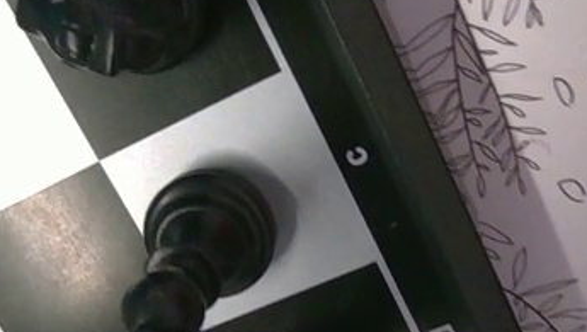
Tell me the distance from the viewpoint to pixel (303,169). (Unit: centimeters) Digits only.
10.8
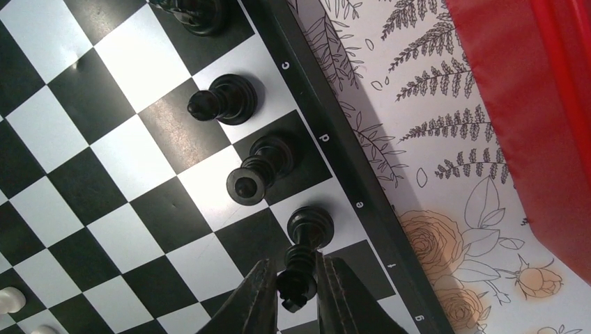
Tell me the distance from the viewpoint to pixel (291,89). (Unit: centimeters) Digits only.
11.6
